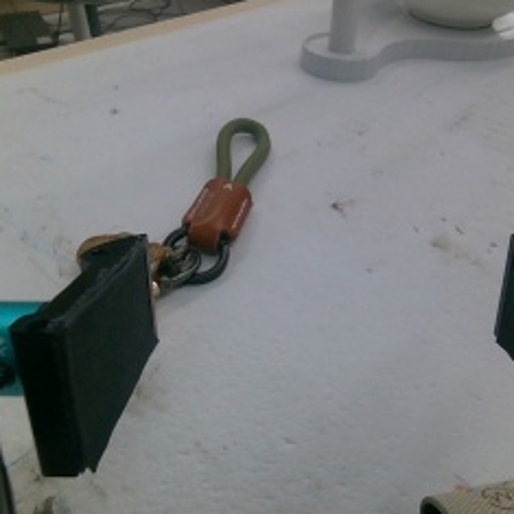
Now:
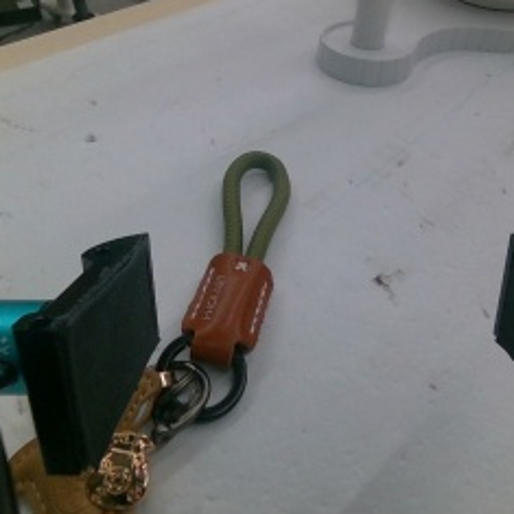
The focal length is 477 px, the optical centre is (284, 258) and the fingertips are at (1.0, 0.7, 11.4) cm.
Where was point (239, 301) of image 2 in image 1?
[225, 208]
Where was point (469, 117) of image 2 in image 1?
[421, 103]
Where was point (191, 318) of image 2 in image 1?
[189, 217]
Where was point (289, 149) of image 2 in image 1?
[272, 122]
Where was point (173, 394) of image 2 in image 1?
[173, 261]
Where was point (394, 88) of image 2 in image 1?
[362, 83]
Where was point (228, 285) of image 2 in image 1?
[217, 197]
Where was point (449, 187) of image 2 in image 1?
[398, 149]
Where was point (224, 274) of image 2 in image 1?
[214, 191]
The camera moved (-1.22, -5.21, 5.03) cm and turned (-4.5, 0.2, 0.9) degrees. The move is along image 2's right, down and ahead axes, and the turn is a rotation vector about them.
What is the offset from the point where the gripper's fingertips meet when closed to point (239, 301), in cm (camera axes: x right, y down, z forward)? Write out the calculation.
Same point in image 1: (225, 208)
Lens distortion: small
Corrected for the turn = (225, 208) rotated by (4.5, -0.2, -0.9) degrees = (222, 171)
Disparity in y = 171 - 301 = -130 px
Pixels from centre = 171 - 258 = -87 px
Depth = (focal length * move down - pixels from centre * move ahead) / disparity = (477 * (-5.21) - (-87) * 5.03) / (-130) = (-2485.17 - (-437.61)) / (-130) = -2047.56 / (-130) = 15.8 cm
Right of the camera = (x - centre x) * depth / focal length = (239 - 284) * 15.8 / 477 = -1.5 cm
Down from the camera = (y - centre y) * depth / focal length = (301 - 258) * 15.8 / 477 = 1.4 cm
Offset = (right, down, depth) - fingertips = (-1.5, 1.4, 15.8) - (1.0, 0.7, 11.4) = (-2.5, 0.7, 4.4) cm
If I closed now, would that point be between the fingertips? no
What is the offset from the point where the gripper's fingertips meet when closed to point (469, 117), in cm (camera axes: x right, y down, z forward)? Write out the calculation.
Same point in image 1: (421, 103)
Lens distortion: small
Corrected for the turn = (421, 103) rotated by (4.5, -0.2, -0.9) degrees = (420, 58)
Disparity in y = 58 - 117 = -59 px
Pixels from centre = 58 - 258 = -200 px
Depth = (focal length * move down - pixels from centre * move ahead) / disparity = (477 * (-5.21) - (-200) * 5.03) / (-59) = (-2485.17 - (-1006)) / (-59) = -1479.17 / (-59) = 25.1 cm
Right of the camera = (x - centre x) * depth / focal length = (469 - 284) * 25.1 / 477 = 9.7 cm
Down from the camera = (y - centre y) * depth / focal length = (117 - 258) * 25.1 / 477 = -7.4 cm
Offset = (right, down, depth) - fingertips = (9.7, -7.4, 25.1) - (1.0, 0.7, 11.4) = (8.7, -8.1, 13.7) cm
If I closed now, would that point be between the fingertips? no
